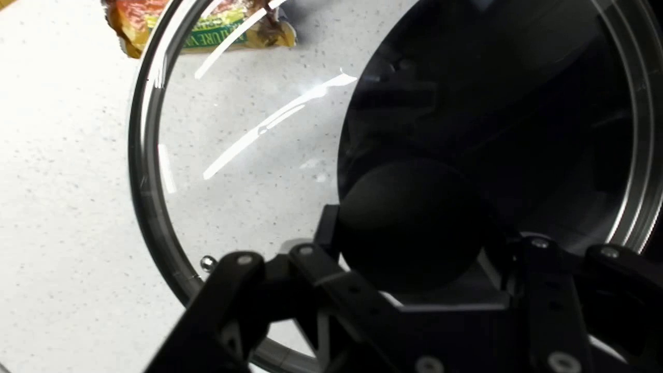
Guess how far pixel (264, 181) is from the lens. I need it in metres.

Approximately 0.321 metres.

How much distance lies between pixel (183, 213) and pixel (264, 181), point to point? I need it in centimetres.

Looks like 7.9 centimetres.

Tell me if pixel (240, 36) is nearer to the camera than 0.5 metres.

yes

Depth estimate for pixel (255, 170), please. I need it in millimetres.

About 317 millimetres.

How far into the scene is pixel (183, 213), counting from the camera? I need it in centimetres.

It's 33.2 centimetres away.

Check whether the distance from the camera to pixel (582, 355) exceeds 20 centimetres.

no

